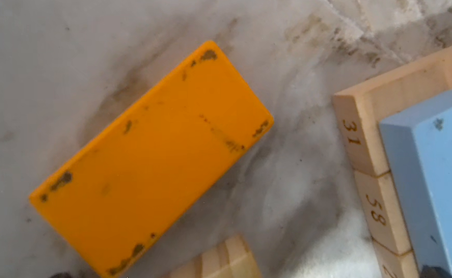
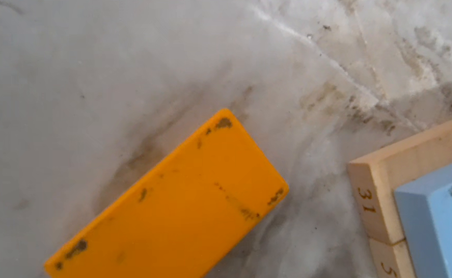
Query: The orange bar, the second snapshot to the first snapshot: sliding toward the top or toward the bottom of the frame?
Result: toward the top
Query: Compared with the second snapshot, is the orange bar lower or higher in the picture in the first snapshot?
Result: higher
